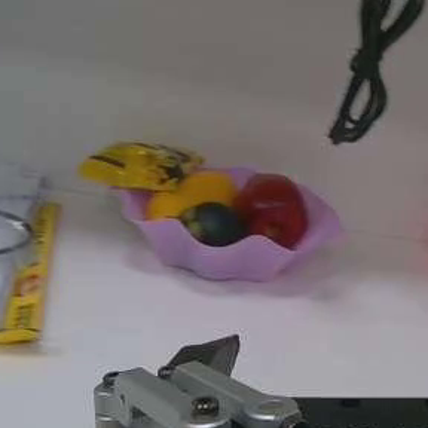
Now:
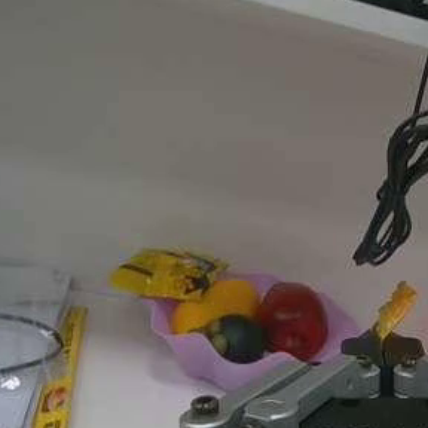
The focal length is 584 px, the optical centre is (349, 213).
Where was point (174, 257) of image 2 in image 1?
[146, 148]
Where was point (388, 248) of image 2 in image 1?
[364, 123]
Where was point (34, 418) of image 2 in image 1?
[7, 300]
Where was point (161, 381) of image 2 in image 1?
[138, 269]
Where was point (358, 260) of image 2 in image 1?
[335, 139]
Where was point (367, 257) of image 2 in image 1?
[343, 135]
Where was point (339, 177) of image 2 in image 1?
[316, 65]
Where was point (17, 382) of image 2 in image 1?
out of view
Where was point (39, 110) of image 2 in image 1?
out of view
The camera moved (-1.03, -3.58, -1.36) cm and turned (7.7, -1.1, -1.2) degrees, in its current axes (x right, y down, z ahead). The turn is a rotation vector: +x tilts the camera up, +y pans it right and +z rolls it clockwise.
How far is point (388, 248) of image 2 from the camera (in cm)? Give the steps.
Same point in image 1: (364, 123)
Lens distortion: small
With the camera's turn undone = (364, 123) rotated by (-7.7, 1.1, 1.2) degrees = (376, 203)
Shift in y = 203 − 248 = -45 px
Pixels from centre = 203 − 213 = -10 px
Depth = (focal length × move down − pixels from centre × move ahead) / shift = (584 × (-3.58) − (-10) × (-1.36)) / (-45) = (-2090.72 − 13.6) / (-45) = -2104.32 / (-45) = 46.8 cm
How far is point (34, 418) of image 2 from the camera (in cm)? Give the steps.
Same point in image 1: (7, 300)
Lens distortion: small
With the camera's turn undone = (7, 300) rotated by (-7.7, 1.1, 1.2) degrees = (10, 374)
Shift in y = 374 − 418 = -44 px
Pixels from centre = 374 − 213 = 161 px
Depth = (focal length × move down − pixels from centre × move ahead) / shift = (584 × (-3.58) − 161 × (-1.36)) / (-44) = (-2090.72 − (-218.96)) / (-44) = -1871.76 / (-44) = 42.5 cm
